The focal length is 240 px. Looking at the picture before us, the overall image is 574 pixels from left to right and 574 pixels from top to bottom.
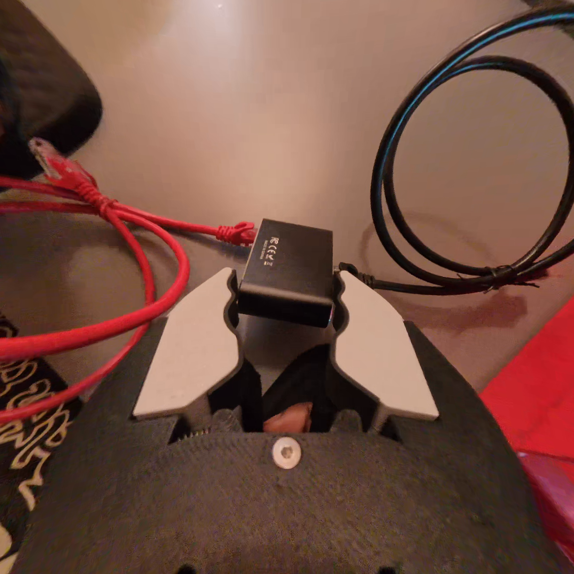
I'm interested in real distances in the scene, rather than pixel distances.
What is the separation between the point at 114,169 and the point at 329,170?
0.169 metres

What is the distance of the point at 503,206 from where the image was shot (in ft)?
0.685

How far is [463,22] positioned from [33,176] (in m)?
0.428

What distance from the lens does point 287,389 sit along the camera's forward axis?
149mm

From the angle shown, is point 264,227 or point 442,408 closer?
point 442,408

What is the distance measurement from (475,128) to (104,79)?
1.081 feet

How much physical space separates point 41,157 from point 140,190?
53 millimetres

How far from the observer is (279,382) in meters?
0.156

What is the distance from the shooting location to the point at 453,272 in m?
0.191

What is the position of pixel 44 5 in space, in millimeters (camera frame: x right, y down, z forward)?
(-211, -246, 210)

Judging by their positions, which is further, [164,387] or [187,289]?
[187,289]

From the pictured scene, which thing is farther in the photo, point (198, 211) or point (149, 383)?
point (198, 211)

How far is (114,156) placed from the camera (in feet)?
0.615

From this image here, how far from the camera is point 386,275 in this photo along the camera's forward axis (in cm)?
18.6

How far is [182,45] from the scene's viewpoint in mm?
215

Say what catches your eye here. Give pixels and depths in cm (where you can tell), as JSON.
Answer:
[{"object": "grey table", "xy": [248, 108], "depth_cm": 20.7}, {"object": "black cord", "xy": [465, 174]}, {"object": "red ethernet cord", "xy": [149, 264]}, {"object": "small black switch", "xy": [288, 267], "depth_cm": 13.2}]

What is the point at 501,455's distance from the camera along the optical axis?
0.175 feet

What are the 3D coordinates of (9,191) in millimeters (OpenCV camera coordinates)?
(-201, -69, 174)
